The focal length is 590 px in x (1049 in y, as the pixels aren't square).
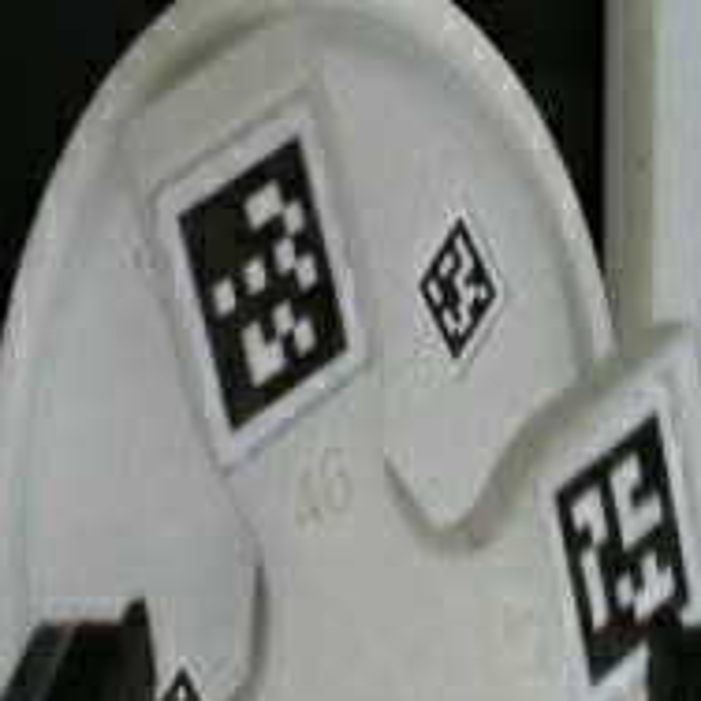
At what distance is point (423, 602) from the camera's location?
0.094 metres

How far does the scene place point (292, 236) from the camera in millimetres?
89

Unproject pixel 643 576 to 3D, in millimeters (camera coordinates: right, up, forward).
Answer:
(49, -21, 99)

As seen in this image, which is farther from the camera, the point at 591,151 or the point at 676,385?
the point at 591,151

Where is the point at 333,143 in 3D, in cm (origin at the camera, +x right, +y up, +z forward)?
(-0.3, 1.8, 8.9)

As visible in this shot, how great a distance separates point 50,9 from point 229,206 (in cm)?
13.8

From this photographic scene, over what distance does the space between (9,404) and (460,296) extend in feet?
0.472

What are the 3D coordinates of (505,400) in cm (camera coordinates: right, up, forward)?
(5.4, -1.0, 20.6)

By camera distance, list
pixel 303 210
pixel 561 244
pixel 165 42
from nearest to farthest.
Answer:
pixel 303 210, pixel 165 42, pixel 561 244

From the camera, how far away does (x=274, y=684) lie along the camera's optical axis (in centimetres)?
9.1

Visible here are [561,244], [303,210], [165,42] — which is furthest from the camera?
[561,244]

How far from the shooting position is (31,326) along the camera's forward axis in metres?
0.180

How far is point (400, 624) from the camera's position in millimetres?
94

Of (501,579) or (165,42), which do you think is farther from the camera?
(165,42)

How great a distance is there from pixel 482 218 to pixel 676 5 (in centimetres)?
6.9

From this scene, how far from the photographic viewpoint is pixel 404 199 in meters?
0.200

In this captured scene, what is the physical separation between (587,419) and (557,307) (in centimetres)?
11.6

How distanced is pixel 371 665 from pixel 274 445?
0.025 metres

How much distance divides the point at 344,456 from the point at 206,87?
37 millimetres

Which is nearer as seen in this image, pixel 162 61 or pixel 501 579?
pixel 501 579

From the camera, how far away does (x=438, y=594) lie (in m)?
0.094

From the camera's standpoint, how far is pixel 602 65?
209 millimetres

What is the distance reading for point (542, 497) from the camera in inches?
3.78
